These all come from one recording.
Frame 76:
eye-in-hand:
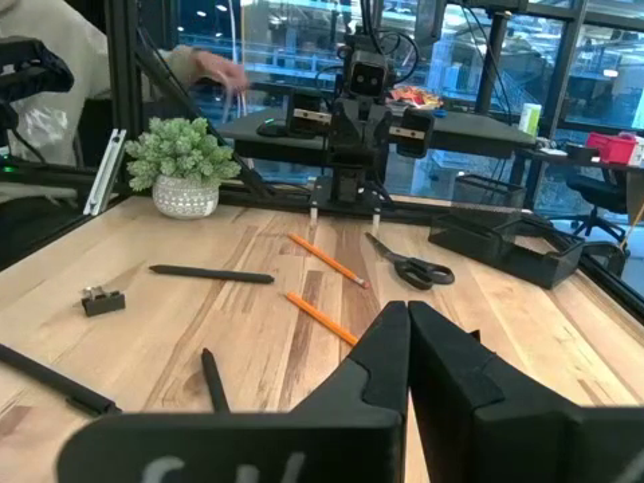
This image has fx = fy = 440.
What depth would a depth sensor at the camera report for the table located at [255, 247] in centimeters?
About 60.0cm.
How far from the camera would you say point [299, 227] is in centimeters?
About 68.5cm.
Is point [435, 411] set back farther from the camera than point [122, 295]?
No.
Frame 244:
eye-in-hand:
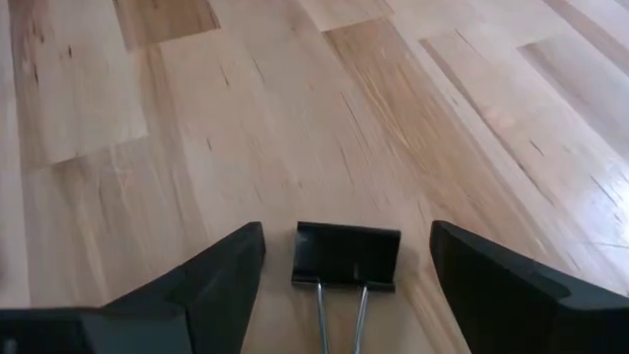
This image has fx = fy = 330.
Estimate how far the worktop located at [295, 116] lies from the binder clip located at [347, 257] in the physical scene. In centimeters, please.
About 6.2cm.
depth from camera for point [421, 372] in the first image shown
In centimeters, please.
About 8.3cm.
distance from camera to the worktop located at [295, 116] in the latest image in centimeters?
About 13.4cm.
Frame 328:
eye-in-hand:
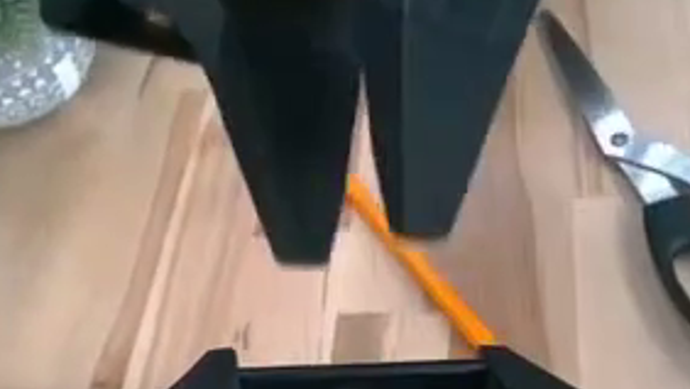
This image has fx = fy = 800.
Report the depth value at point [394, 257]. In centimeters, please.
About 31.4cm.
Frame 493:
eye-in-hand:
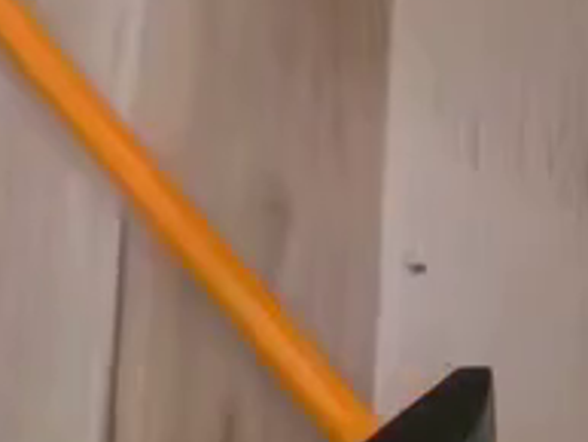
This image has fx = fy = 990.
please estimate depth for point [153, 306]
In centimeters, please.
About 17.5cm.
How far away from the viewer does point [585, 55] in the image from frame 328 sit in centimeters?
About 34.9cm.
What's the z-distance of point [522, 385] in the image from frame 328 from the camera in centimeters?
About 9.2cm.
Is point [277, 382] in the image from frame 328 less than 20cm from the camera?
Yes.
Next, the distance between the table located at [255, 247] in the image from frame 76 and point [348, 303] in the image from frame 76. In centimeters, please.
About 18.0cm.
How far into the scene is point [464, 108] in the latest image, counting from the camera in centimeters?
About 17.4cm.
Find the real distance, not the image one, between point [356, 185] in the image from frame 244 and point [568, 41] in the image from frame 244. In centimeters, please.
About 14.7cm.
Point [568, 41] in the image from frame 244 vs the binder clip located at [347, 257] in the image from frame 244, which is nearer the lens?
The binder clip located at [347, 257] in the image from frame 244.
